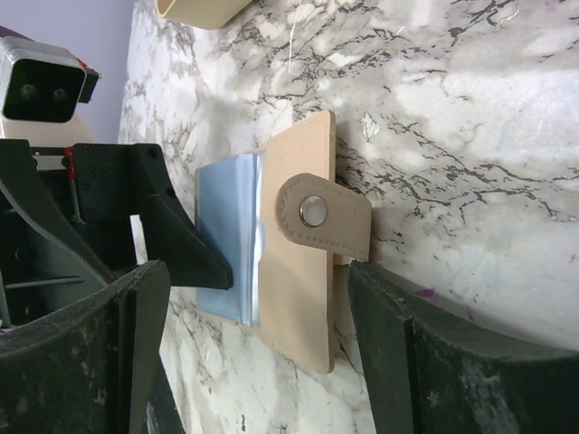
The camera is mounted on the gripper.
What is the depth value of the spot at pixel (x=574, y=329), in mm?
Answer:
About 93 millimeters from the camera.
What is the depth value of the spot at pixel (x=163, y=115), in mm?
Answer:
About 416 millimeters from the camera.
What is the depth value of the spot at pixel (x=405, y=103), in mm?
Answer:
About 138 millimeters from the camera.
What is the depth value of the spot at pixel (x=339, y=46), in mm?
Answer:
About 170 millimeters from the camera.
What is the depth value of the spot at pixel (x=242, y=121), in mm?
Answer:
About 248 millimeters from the camera.
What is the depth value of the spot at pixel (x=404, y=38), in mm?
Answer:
About 140 millimeters from the camera.
